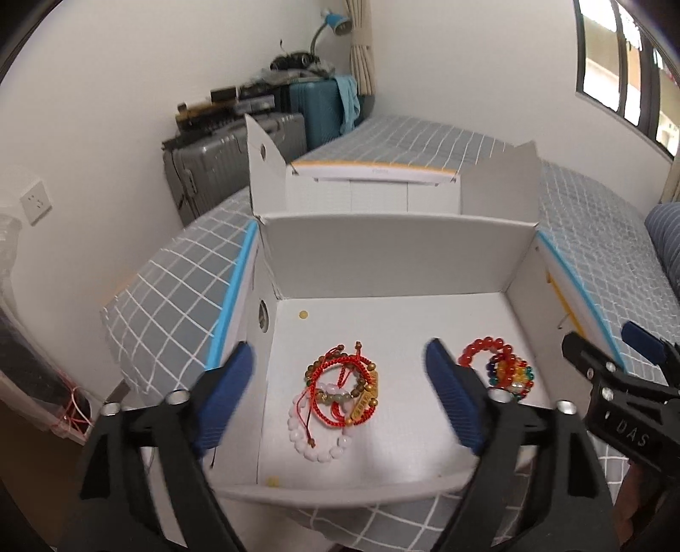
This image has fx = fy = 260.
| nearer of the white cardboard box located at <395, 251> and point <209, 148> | the white cardboard box located at <395, 251> |
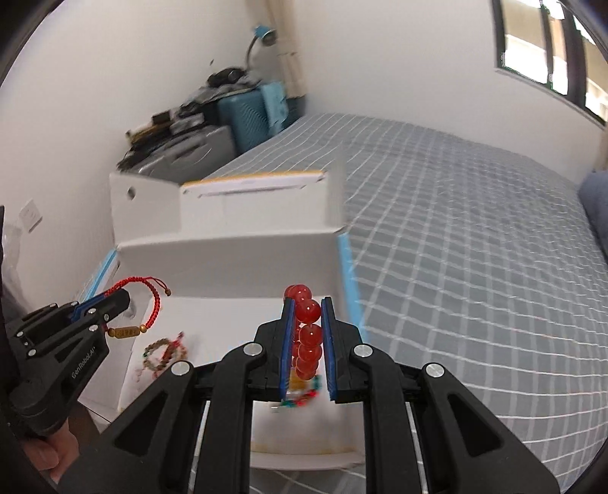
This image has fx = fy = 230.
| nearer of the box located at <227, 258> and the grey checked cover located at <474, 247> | the box |
